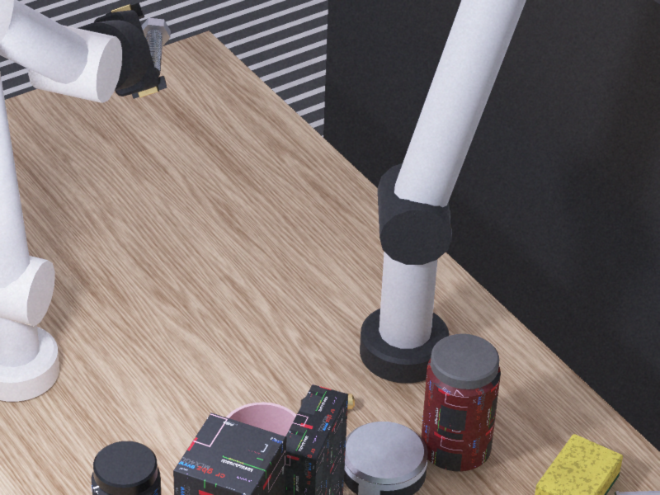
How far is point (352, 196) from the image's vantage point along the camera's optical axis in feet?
7.348

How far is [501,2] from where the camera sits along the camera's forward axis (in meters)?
1.718

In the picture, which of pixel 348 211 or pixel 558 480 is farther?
pixel 348 211

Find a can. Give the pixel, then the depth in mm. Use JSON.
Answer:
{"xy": [384, 459], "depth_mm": 1873}

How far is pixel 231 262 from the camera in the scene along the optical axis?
214.3 centimetres

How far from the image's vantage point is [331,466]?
175.0cm

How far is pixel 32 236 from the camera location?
7.112 feet

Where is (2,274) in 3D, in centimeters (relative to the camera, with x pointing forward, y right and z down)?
(186.9, -32.0, 2.6)

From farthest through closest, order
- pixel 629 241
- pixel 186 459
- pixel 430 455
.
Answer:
1. pixel 629 241
2. pixel 430 455
3. pixel 186 459

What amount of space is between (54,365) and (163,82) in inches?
13.87

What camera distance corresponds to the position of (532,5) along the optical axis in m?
2.202

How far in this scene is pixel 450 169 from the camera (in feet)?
6.054

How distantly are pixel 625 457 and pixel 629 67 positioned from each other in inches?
17.22

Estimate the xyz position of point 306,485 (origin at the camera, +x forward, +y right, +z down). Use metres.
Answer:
(1.708, -0.021, 0.212)

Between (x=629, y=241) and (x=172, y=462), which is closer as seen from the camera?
(x=172, y=462)

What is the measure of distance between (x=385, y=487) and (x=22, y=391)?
1.280ft

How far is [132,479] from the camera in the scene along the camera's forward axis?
170.0 centimetres

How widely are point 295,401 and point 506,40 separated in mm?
460
